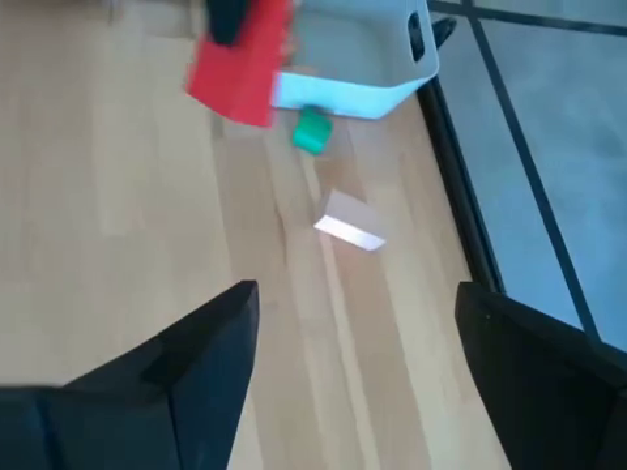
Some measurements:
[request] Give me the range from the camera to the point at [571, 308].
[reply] Around 64.6 inches.
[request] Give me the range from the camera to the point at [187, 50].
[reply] Around 15.6 inches.
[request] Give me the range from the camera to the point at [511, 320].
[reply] Around 3.2 inches.
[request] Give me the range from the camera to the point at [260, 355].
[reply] Around 13.3 inches.
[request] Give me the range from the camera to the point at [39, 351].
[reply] Around 11.2 inches.
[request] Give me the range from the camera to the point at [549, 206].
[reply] Around 69.4 inches.
